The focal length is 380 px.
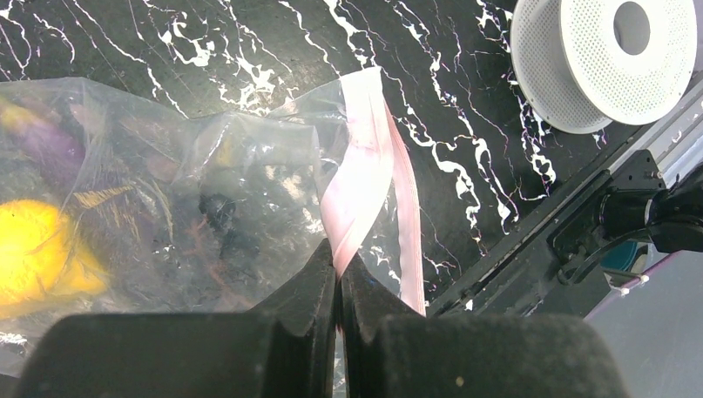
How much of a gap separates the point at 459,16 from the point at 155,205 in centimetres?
35.1

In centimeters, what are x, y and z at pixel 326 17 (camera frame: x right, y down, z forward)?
(-2.3, -16.8, 34.9)

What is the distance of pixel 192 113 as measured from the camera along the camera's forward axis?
31.0cm

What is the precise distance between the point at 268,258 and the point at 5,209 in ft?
0.648

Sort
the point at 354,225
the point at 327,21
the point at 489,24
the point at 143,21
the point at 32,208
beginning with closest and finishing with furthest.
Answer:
the point at 354,225 → the point at 32,208 → the point at 143,21 → the point at 327,21 → the point at 489,24

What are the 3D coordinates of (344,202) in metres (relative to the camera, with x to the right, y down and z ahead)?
(-0.002, 0.001, 0.132)

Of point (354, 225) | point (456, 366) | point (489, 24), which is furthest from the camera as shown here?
point (489, 24)

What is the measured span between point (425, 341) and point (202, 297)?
1.071ft

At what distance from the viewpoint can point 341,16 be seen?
13.94 inches

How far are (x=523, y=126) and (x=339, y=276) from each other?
1.292 ft

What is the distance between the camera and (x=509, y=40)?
0.421m

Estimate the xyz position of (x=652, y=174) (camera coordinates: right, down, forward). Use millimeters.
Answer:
(393, -32, 494)

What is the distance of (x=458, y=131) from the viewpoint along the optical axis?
0.400 meters

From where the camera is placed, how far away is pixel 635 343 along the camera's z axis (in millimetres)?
500

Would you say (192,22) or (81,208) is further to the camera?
(192,22)

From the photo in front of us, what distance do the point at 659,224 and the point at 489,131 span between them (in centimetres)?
19.0

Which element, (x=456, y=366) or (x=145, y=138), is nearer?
(x=456, y=366)

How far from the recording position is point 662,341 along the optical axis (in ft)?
1.701

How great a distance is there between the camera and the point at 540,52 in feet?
1.364

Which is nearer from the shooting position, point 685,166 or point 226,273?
point 226,273

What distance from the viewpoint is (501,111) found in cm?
41.9

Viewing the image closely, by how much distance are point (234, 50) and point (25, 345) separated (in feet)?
0.925

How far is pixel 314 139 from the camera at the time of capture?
34.3cm
